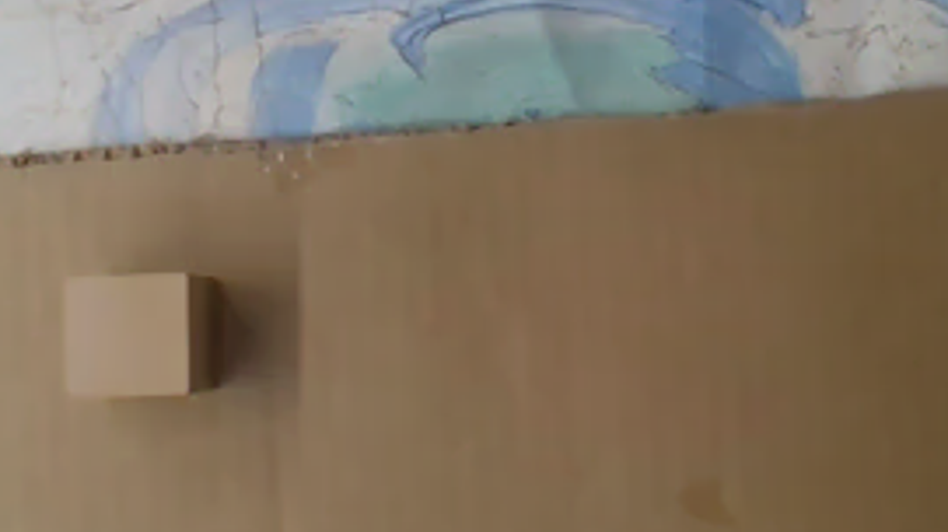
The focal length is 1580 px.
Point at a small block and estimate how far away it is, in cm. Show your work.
Pixel: (138, 316)
Endpoints: (68, 336), (218, 336)
Span in pixels = 218 - 68 = 150 px
Actual span ~ 3.9 cm
Distance = focal length * actual span / span in pixels = 1580 * 3.9 / 150 = 41.1 cm
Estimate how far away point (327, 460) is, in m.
0.43
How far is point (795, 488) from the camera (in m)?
0.43
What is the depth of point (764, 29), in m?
0.44
